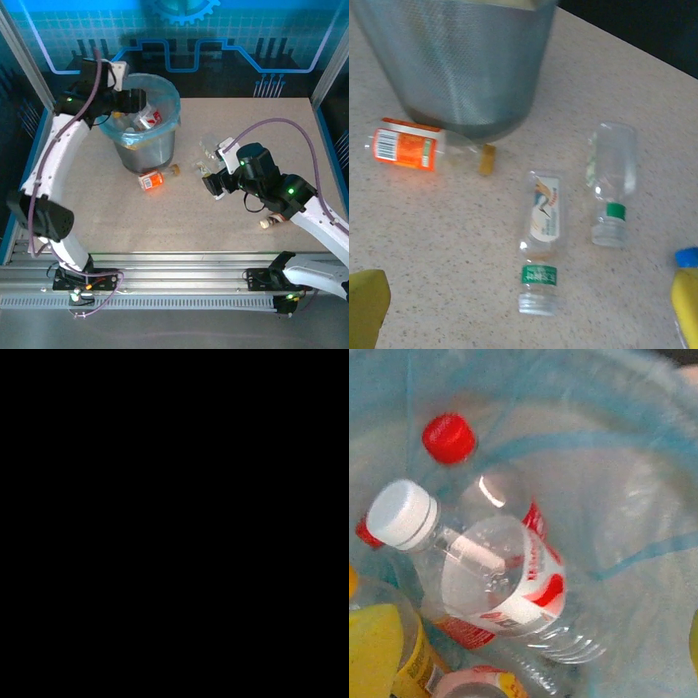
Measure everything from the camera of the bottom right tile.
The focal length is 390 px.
- The white cap at column 401, row 514: nearer than 20 cm to the end effector's fingertips?
[A] No [B] Yes
- [B]
- How much farther forward along the approach axis is the blue bag at column 697, row 498 than the fingertips?
[A] 5 cm [B] 12 cm
- [B]
- Where is the blue bag at column 697, row 498 left-right relative to the gripper fingers, and how far?
[A] 8 cm left [B] 8 cm right
- [B]
